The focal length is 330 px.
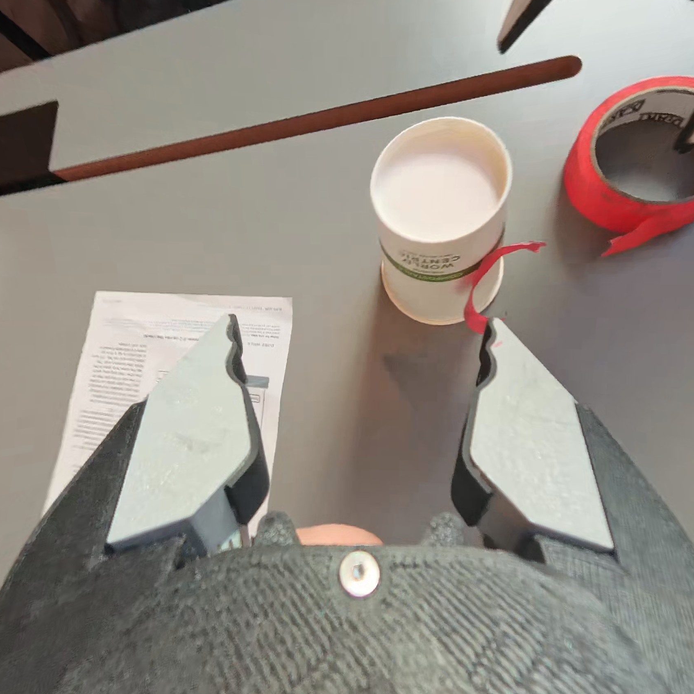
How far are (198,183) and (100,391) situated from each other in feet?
0.71

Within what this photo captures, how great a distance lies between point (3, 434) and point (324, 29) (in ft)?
1.65

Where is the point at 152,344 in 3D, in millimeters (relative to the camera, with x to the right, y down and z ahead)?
(-178, -3, 313)

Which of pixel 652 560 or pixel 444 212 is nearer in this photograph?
pixel 652 560

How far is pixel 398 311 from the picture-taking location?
0.832 feet

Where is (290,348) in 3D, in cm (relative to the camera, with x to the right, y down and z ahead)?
(-4.5, 0.1, 27.5)

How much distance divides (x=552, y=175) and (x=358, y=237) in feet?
0.50

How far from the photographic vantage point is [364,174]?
0.913 ft

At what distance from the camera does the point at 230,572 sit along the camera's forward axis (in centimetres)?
5.1

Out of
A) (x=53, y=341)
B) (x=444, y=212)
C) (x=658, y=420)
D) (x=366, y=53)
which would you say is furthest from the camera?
(x=53, y=341)

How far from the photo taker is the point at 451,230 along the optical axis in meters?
0.14

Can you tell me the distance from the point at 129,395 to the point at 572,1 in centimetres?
49.4

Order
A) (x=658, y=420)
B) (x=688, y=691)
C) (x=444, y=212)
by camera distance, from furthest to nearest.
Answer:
1. (x=658, y=420)
2. (x=444, y=212)
3. (x=688, y=691)

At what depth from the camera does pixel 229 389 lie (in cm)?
9.3

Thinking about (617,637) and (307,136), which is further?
(307,136)

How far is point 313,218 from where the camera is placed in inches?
11.26

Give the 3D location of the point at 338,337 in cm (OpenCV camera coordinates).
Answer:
(-0.6, -0.8, 26.4)

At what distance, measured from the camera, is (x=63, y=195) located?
1.234ft

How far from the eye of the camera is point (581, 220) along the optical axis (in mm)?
225

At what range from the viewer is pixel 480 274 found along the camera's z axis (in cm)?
18.6

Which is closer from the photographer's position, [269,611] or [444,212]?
[269,611]

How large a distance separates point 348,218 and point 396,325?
0.335 ft

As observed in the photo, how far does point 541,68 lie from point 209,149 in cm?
30.7
